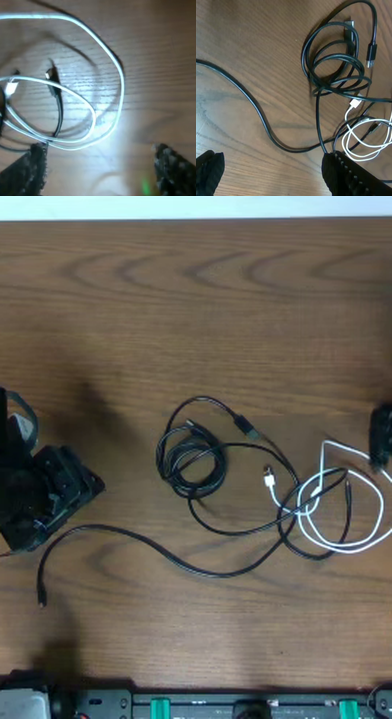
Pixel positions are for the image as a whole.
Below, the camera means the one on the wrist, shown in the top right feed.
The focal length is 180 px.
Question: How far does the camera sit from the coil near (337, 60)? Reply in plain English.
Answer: That's 28.5cm.

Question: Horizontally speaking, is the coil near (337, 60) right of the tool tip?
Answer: yes

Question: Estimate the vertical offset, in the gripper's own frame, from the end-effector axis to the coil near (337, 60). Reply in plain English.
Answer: Jog 0.2cm up.

